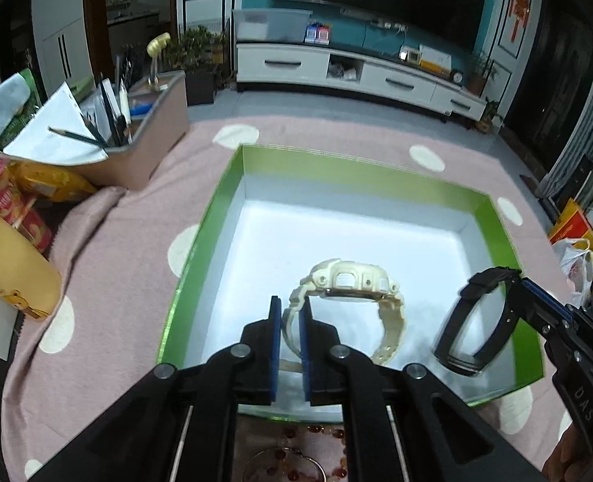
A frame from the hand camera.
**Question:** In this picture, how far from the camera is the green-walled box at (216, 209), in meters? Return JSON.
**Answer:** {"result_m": 0.174}

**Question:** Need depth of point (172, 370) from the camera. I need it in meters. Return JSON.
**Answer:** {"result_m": 0.064}

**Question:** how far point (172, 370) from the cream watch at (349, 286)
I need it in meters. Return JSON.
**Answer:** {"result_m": 0.081}

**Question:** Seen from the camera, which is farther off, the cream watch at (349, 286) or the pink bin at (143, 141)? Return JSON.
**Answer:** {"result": "pink bin"}

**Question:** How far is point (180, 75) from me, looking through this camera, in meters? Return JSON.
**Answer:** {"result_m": 0.270}

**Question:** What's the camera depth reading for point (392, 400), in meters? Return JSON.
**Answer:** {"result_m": 0.063}

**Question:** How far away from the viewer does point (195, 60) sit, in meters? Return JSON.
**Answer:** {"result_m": 1.275}

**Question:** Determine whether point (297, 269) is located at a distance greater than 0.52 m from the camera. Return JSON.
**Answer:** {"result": false}

